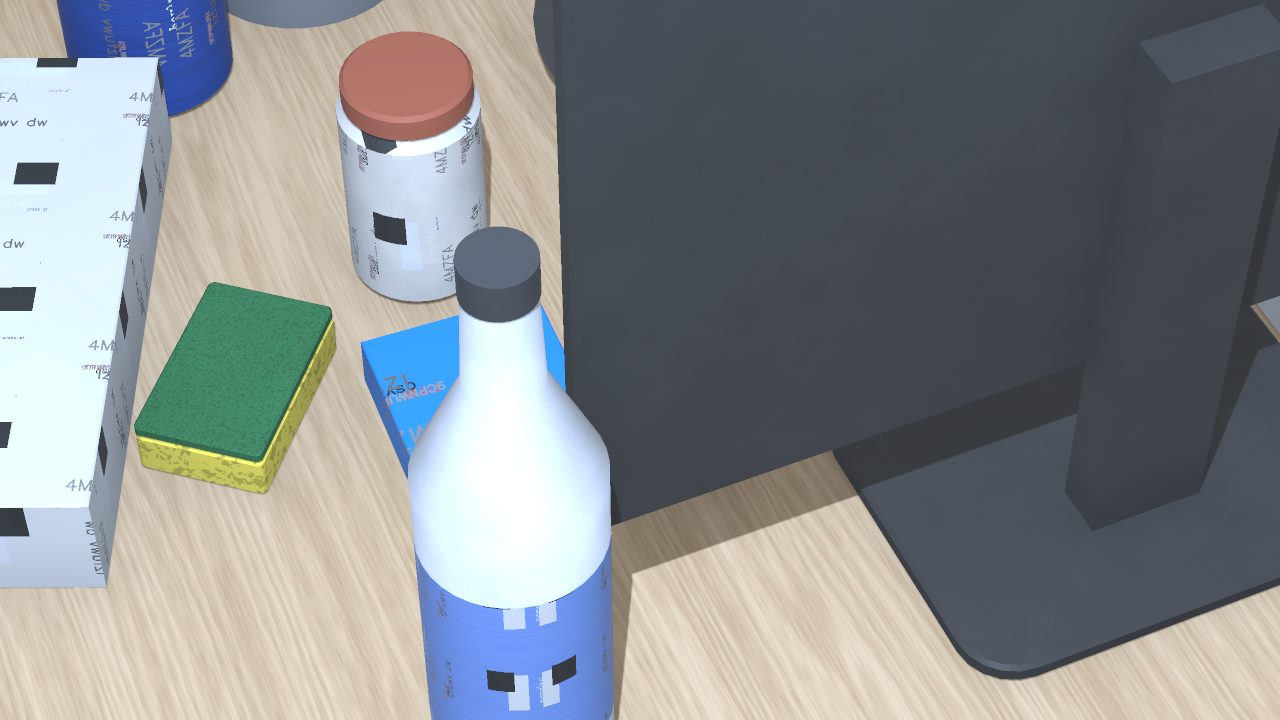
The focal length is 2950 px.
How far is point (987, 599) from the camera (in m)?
1.286
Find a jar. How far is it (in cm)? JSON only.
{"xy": [410, 161], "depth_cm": 134.1}
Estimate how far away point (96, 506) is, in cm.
128.0
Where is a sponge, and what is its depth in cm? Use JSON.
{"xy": [236, 387], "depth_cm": 134.3}
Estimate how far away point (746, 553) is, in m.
1.316
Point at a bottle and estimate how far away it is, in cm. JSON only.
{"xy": [511, 513], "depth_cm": 107.5}
